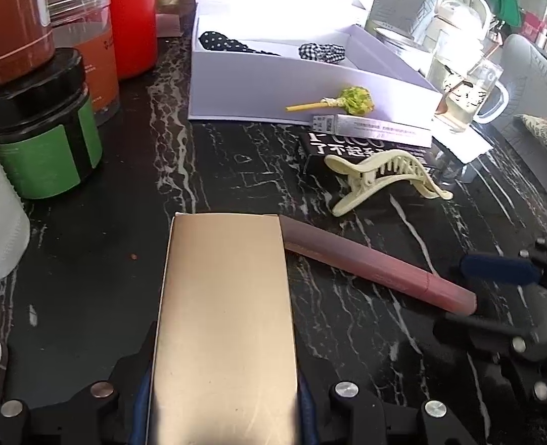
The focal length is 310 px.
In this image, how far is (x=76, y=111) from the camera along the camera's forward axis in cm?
13.6

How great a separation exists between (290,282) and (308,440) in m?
0.092

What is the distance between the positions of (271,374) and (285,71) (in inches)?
7.95

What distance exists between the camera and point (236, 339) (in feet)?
0.287

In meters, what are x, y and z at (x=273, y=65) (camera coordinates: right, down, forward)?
(0.004, -0.114, 0.206)

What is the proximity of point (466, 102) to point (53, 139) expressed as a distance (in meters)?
0.380

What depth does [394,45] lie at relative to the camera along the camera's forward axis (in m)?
0.386

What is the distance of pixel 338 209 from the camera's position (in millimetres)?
186

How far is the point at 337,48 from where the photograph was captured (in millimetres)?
348

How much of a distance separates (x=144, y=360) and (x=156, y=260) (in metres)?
0.071

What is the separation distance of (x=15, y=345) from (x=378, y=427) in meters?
0.152

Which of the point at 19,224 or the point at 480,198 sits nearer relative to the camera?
the point at 19,224

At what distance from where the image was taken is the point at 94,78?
0.592ft

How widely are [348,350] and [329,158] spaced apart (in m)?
0.108

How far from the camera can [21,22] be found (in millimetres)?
90

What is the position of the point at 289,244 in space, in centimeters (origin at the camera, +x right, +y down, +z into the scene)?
(0.8, 1.1, 15.8)

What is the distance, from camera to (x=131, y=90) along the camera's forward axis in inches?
9.91

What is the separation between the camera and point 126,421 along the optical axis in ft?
0.198

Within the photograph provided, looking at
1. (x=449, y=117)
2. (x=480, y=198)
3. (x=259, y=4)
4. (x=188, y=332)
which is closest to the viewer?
(x=188, y=332)

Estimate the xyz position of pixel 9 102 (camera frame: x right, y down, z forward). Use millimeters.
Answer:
(-123, -63, 101)

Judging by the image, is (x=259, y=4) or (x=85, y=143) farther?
(x=259, y=4)

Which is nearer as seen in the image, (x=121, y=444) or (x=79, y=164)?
(x=121, y=444)

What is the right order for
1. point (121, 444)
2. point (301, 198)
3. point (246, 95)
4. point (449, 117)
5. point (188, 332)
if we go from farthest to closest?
point (449, 117), point (246, 95), point (301, 198), point (188, 332), point (121, 444)
